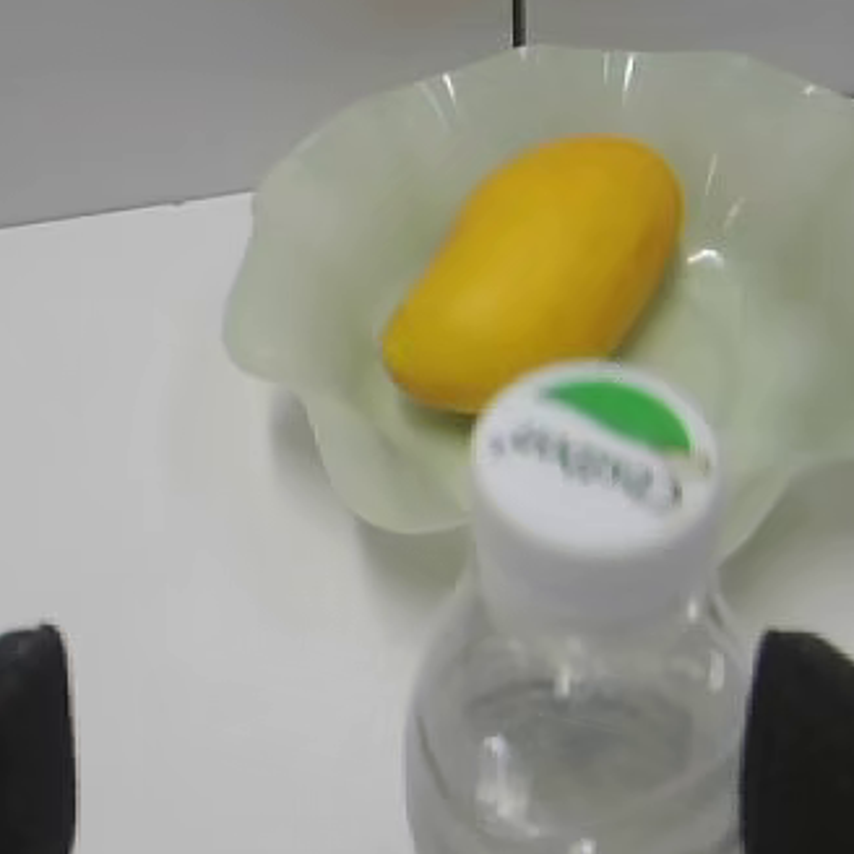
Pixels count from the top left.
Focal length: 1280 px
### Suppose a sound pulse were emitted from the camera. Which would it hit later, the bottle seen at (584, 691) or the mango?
The mango

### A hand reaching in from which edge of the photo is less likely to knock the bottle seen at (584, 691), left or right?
Left

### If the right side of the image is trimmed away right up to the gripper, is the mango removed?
Yes

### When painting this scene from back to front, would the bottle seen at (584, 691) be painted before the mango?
No

